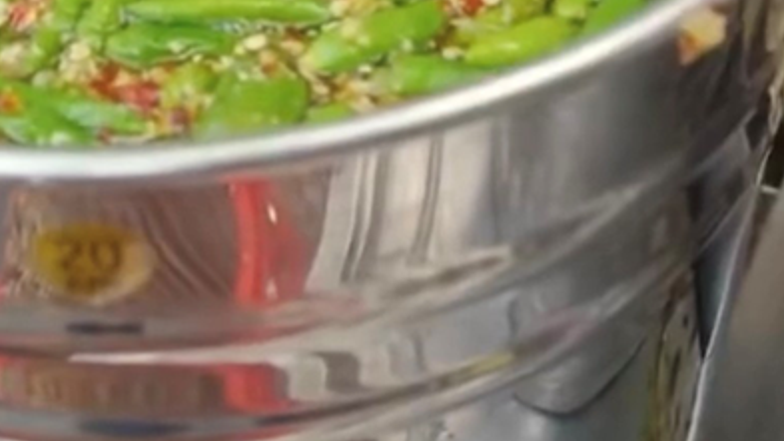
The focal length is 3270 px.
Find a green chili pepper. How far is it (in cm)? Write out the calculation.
Location: (234, 6)
Endpoints: (128, 6), (330, 6)
Size in the image = 330 - 128 = 202 px
Real size ≈ 4.0 cm
Depth = focal length * real size / size in the image = 3270 * 4.0 / 202 = 64.8 cm
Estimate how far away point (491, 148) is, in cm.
57.5
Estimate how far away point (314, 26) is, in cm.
64.7
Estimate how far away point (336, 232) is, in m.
0.577
